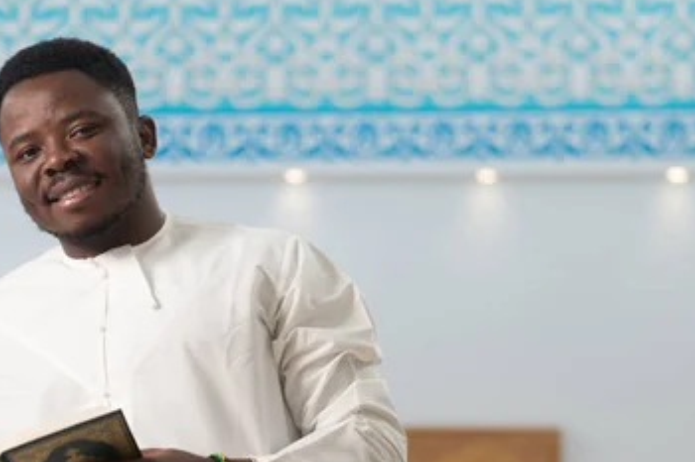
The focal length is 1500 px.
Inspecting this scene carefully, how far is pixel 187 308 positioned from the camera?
1.71 meters

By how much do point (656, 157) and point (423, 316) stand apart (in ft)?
3.23

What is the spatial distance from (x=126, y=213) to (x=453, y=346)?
351cm

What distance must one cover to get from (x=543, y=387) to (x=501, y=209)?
64 centimetres

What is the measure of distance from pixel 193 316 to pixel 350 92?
371cm

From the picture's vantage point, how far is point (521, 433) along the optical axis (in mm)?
5097

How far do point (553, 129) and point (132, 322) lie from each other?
374 cm

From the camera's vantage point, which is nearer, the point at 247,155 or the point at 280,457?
the point at 280,457

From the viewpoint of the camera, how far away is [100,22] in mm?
5397

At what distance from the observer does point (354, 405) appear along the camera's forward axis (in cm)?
163

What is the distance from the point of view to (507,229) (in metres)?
5.24

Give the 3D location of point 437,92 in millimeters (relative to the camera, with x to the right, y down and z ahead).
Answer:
(320, -492, 5339)

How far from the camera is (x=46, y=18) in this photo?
5413 millimetres

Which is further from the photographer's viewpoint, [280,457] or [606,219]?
[606,219]

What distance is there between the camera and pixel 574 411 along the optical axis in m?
5.12

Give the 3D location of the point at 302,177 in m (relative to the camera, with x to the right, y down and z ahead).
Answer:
(-0.16, -0.19, 5.30)

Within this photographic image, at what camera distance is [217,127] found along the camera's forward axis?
5348 mm

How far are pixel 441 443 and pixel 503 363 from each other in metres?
0.35

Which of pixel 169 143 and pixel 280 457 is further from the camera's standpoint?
pixel 169 143

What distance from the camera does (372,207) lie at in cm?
528

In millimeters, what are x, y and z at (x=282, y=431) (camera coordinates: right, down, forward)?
(-73, 226, 1687)
